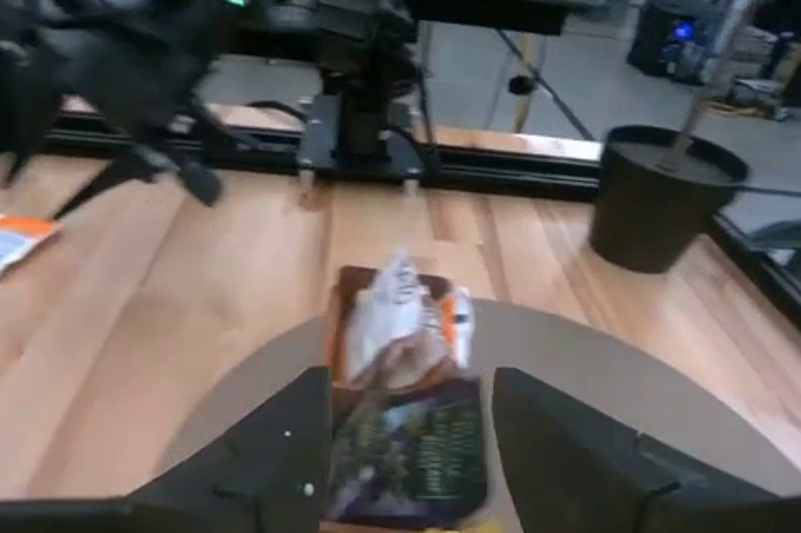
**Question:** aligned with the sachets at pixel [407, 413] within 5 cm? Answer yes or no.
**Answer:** no

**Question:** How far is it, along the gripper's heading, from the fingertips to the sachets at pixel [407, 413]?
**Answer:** about 12.2 cm

